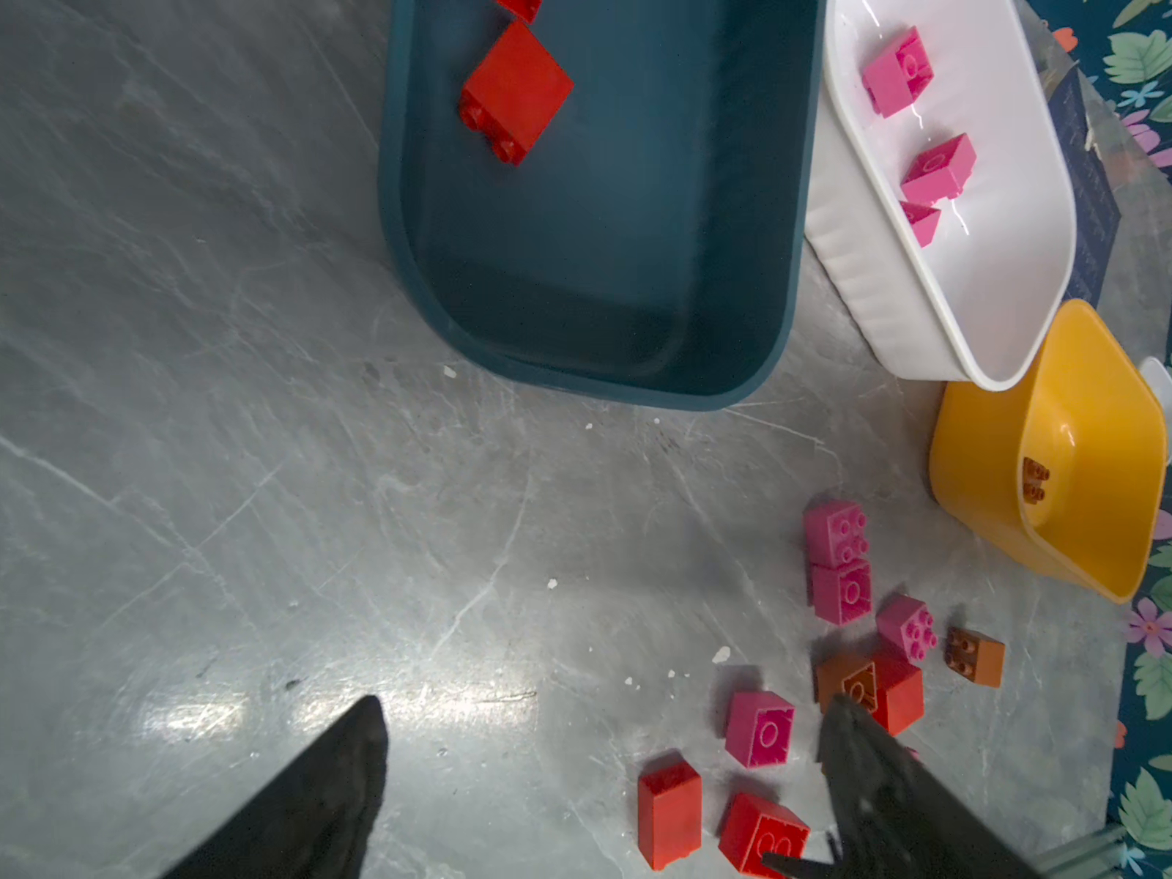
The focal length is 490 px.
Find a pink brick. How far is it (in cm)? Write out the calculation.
Position in the image: (839, 584)
Opposite edges: (813, 595), (872, 590)
Size in the image = sqrt((872 - 813)^2 + (595 - 590)^2) = 59 px
True size: about 3.9 cm
Depth = focal length * true size / size in the image = 490 * 3.9 / 59 = 32.4 cm
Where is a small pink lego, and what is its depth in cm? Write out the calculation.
Position in the image: (762, 716)
Opposite edges: (727, 725), (790, 734)
Size in the image = sqrt((790 - 727)^2 + (734 - 725)^2) = 64 px
True size: about 3.8 cm
Depth = focal length * true size / size in the image = 490 * 3.8 / 64 = 29.1 cm
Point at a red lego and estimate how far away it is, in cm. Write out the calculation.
Position in the image: (517, 89)
Opposite edges: (484, 134), (547, 52)
Size in the image = sqrt((547 - 484)^2 + (134 - 52)^2) = 103 px
True size: about 4.2 cm
Depth = focal length * true size / size in the image = 490 * 4.2 / 103 = 20.0 cm
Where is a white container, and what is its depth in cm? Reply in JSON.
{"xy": [937, 337], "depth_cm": 28.1}
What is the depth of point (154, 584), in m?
0.17
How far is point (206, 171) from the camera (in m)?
0.17
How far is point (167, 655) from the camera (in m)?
0.17
